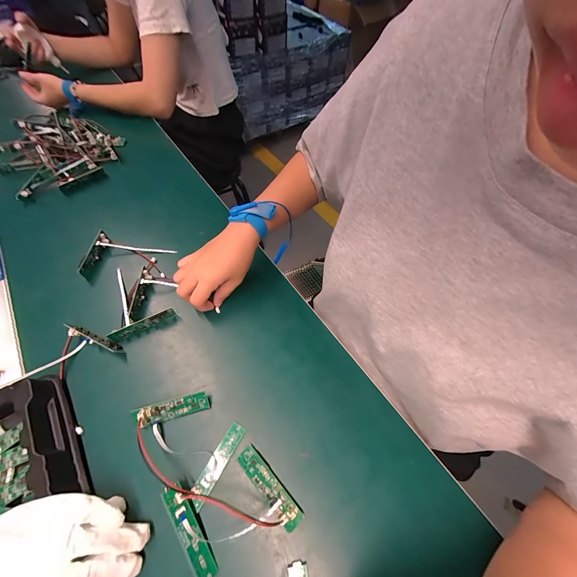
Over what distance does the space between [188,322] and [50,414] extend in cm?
17.2

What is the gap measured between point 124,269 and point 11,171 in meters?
0.370

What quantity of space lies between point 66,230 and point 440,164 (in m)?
0.565

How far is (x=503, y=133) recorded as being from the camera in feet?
0.506

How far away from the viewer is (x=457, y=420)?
217mm

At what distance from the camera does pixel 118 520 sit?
0.228m

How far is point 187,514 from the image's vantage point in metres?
0.240

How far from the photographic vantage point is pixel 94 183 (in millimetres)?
493

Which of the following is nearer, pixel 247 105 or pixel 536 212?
pixel 536 212

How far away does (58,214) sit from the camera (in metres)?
0.457

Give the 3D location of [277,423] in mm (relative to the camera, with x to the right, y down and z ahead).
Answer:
(-13, 155, 292)

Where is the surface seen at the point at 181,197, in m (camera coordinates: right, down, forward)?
(-0.205, -0.174, 0.487)

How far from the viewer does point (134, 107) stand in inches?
25.89

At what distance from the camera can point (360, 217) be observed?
10.05 inches

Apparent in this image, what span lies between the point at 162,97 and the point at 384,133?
73.9cm

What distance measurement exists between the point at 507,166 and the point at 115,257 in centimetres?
48.7

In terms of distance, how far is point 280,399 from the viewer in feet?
1.009

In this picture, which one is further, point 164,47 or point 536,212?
point 164,47

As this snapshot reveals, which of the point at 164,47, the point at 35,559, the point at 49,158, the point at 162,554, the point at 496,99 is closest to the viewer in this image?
the point at 496,99

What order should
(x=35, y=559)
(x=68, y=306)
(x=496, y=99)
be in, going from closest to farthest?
(x=496, y=99) → (x=35, y=559) → (x=68, y=306)

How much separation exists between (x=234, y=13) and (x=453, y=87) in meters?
1.543

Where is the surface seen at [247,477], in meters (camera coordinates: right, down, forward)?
(-0.044, 0.200, 0.270)

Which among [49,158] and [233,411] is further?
[49,158]
